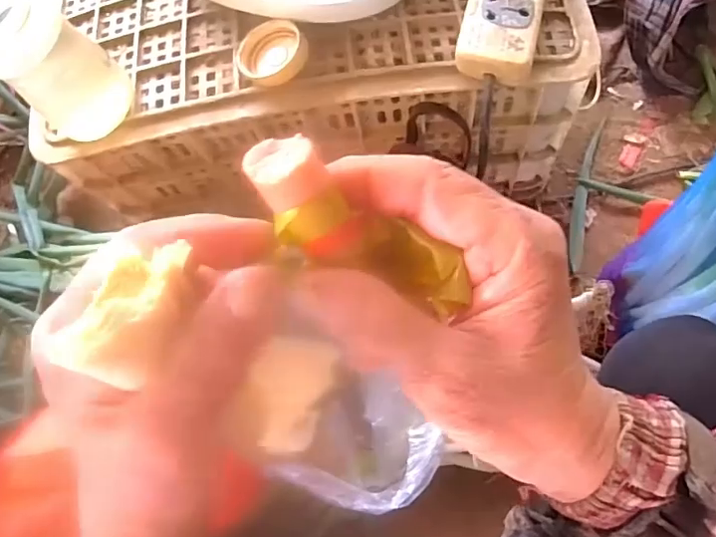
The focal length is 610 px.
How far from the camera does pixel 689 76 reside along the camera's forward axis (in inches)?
29.82

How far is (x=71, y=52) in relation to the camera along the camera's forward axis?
462 mm

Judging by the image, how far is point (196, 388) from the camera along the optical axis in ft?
0.544

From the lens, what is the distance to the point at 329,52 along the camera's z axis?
505mm

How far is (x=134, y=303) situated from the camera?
0.157 m

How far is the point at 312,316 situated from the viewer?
0.171 meters

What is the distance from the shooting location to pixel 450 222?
182mm
